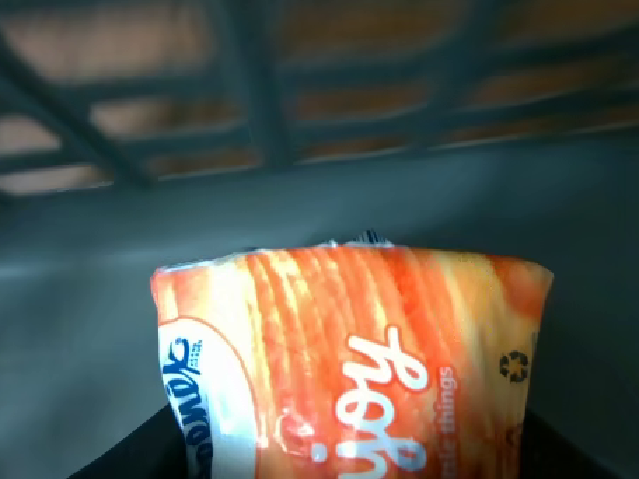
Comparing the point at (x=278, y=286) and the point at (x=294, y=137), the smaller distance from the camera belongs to the point at (x=278, y=286).
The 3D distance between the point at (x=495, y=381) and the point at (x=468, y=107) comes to 77 mm.
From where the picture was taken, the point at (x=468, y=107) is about 117 mm away.
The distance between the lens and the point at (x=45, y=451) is 133 mm.
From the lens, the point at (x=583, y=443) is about 129 mm away.
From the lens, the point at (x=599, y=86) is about 112 mm away.
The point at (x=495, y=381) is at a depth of 65 mm.
